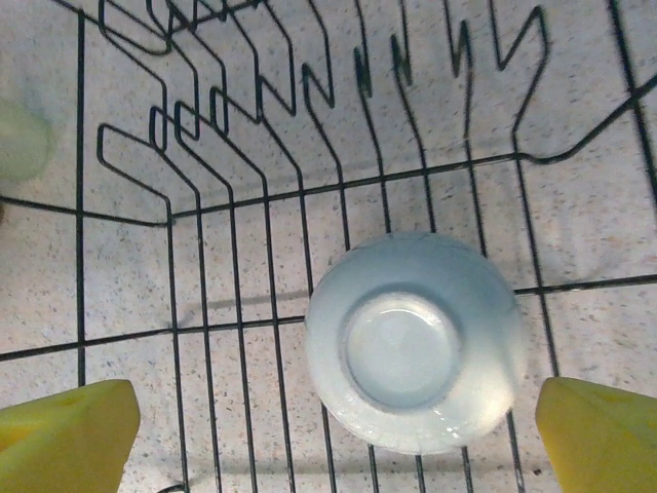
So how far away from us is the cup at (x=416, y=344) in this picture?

162 millimeters

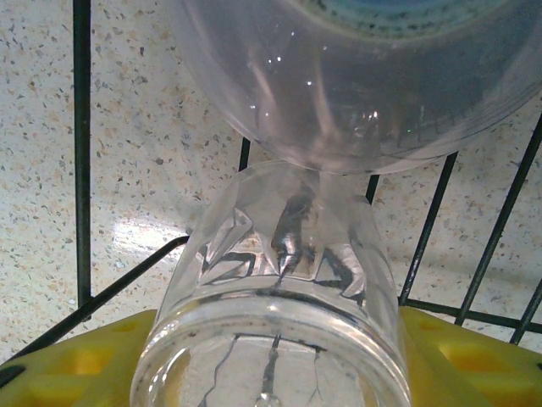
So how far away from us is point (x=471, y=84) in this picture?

63 millimeters

